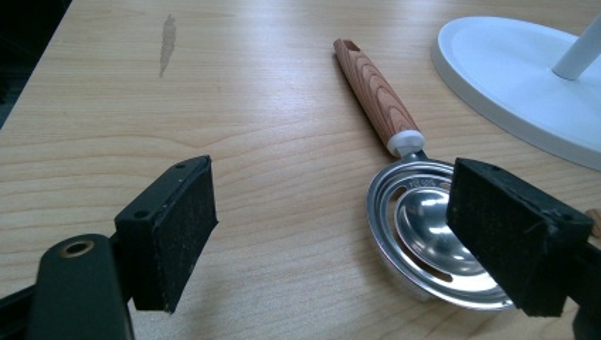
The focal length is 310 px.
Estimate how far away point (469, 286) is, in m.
0.113
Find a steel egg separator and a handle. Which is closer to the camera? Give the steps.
Steel egg separator: at (424, 251), depth ≈ 12.3 cm
Handle: at (391, 119), depth ≈ 16.4 cm
Depths: 12.3 < 16.4
Answer: steel egg separator
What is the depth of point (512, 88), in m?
0.223
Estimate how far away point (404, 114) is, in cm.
16.7
